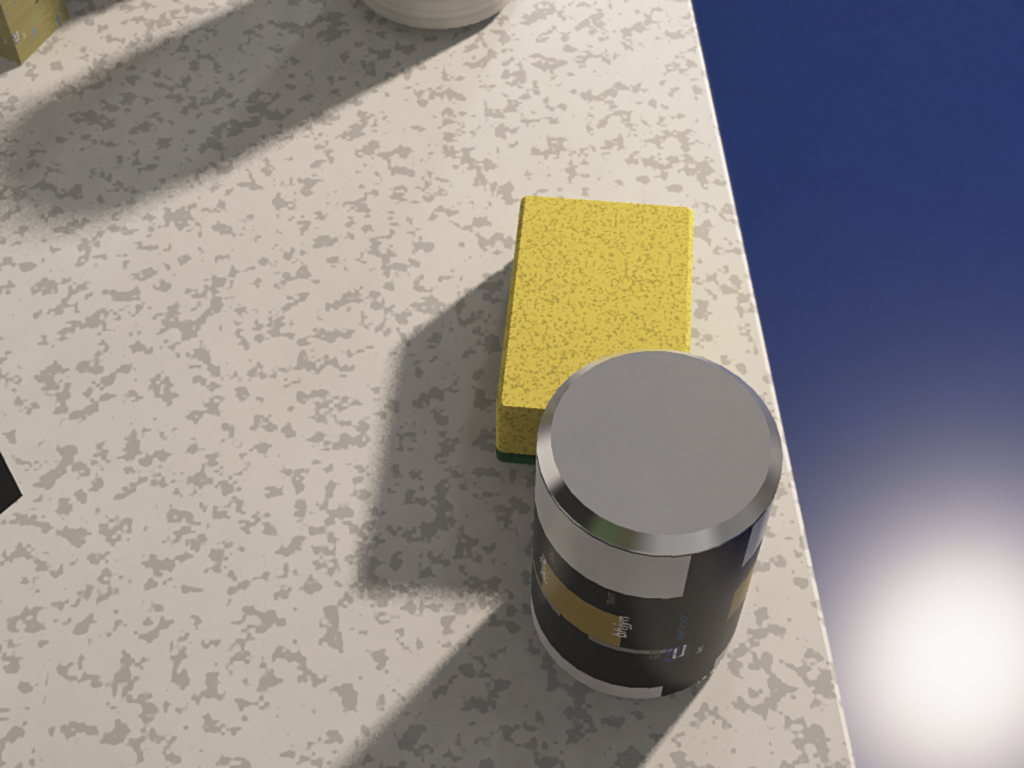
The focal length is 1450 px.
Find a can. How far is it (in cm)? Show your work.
Position in the image: (649, 518)
Edges: (534, 519), (765, 528)
Size in the image = sqrt((765 - 534)**2 + (528 - 519)**2) = 231 px
Actual size ~ 7.1 cm
Distance from the camera = focal length * actual size / size in the image = 1450 * 7.1 / 231 = 44.6 cm
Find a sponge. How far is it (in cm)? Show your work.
Position in the image: (587, 300)
Edges: (505, 328), (690, 341)
Size in the image = sqrt((690 - 505)**2 + (341 - 328)**2) = 185 px
Actual size ~ 7.0 cm
Distance from the camera = focal length * actual size / size in the image = 1450 * 7.0 / 185 = 54.9 cm
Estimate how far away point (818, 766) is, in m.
0.49
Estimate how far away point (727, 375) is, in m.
0.45
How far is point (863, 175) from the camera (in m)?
1.89
